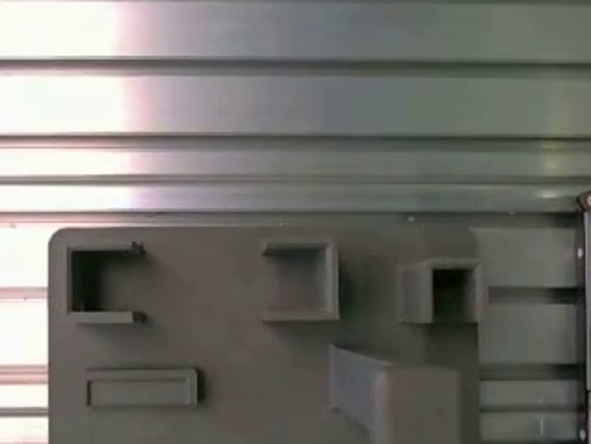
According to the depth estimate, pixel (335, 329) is 0.373 m from the camera.
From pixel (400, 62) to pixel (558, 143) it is 0.093 m.
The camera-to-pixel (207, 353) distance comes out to 0.363 m.
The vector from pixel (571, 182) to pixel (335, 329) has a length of 0.147 m.
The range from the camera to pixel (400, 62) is 0.399 m.
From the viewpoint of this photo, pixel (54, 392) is 0.352 m away.
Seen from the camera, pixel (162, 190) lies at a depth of 0.378 m.
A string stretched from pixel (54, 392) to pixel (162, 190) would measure 0.116 m.
